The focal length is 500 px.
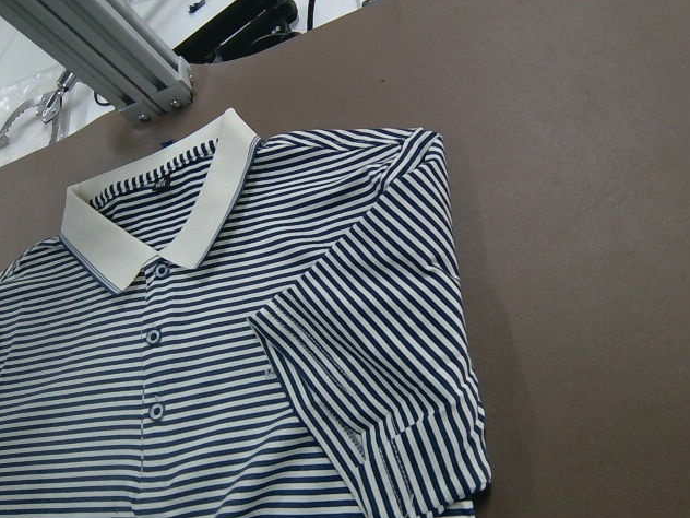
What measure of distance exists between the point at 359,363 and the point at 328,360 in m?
0.021

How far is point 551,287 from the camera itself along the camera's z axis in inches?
10.64

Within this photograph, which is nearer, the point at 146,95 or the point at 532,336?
the point at 532,336

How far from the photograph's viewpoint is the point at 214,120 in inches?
15.60

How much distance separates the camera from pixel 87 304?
1.276 feet

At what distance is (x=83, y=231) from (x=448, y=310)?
297 millimetres

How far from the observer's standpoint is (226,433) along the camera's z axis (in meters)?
0.306

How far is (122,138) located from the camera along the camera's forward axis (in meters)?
0.441

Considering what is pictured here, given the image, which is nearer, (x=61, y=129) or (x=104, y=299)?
(x=104, y=299)

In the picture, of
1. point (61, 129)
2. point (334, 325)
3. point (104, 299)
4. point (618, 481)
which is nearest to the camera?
point (618, 481)

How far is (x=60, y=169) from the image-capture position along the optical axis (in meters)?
0.461

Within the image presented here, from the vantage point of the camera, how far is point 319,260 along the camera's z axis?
31.8cm

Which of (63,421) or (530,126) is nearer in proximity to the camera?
(530,126)

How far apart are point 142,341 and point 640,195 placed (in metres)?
0.324

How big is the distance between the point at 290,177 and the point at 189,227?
83 millimetres

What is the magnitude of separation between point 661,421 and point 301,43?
1.157ft

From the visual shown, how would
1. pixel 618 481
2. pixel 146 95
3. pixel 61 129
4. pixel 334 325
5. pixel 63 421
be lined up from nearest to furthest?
pixel 618 481 < pixel 334 325 < pixel 63 421 < pixel 146 95 < pixel 61 129

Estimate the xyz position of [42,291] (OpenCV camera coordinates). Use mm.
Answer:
(-246, 26, 411)

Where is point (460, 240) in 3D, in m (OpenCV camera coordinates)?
(0.068, -0.011, 0.299)

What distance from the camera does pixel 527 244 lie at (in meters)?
0.283

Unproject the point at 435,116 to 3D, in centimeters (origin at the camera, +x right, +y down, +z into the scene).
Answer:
(6.0, -9.5, 33.6)

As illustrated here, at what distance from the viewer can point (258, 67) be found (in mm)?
413

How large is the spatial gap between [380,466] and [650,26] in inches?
11.78
